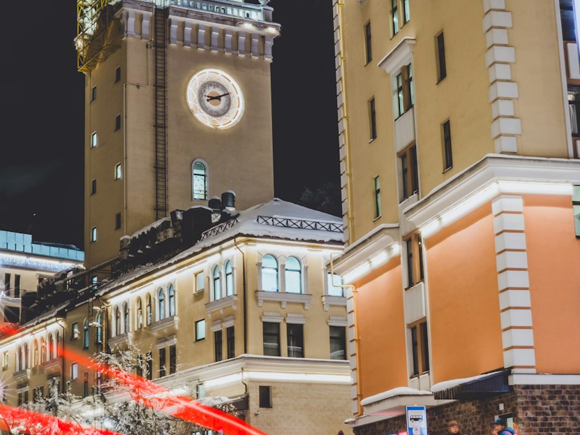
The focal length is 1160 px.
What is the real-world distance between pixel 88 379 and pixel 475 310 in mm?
43000

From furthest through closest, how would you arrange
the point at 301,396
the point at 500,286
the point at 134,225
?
the point at 134,225
the point at 301,396
the point at 500,286

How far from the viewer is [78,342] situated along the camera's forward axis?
74.7 m

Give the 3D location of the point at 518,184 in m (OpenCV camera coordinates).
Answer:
(6.30, -0.91, 32.38)

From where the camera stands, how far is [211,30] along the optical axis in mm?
74787

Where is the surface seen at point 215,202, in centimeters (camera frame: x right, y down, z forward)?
(-444, -91, 6893)

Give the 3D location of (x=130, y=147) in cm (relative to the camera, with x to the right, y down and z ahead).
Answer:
(-986, -432, 7158)

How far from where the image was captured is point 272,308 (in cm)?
5745

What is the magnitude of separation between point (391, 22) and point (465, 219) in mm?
9081

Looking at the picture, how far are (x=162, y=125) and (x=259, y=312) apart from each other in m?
19.8

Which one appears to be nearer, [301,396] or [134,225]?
[301,396]

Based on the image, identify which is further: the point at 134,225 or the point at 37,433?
the point at 134,225

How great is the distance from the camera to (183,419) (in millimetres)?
55671

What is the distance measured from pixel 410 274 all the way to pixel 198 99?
1527 inches

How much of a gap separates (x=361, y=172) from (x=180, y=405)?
19347 mm

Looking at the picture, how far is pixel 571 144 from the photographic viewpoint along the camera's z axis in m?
33.3

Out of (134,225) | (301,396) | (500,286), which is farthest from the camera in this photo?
(134,225)

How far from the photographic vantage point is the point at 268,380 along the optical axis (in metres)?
56.3

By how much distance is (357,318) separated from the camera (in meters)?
42.7

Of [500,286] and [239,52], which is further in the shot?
[239,52]

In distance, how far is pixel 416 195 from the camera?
1488 inches

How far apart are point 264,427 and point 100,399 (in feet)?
28.1

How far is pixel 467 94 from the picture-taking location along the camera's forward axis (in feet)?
113
